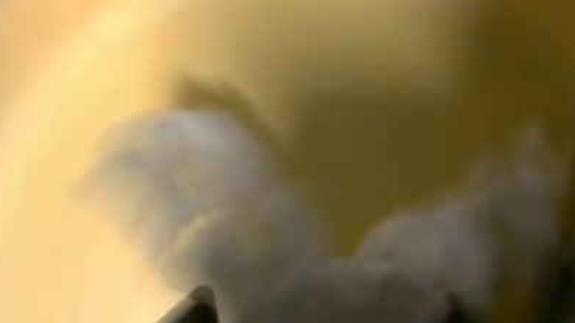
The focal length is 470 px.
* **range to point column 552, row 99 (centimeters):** 9.2
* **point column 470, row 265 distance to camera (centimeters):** 9.3
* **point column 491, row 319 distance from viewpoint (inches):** 3.6
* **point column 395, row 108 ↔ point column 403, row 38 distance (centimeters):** 1.5
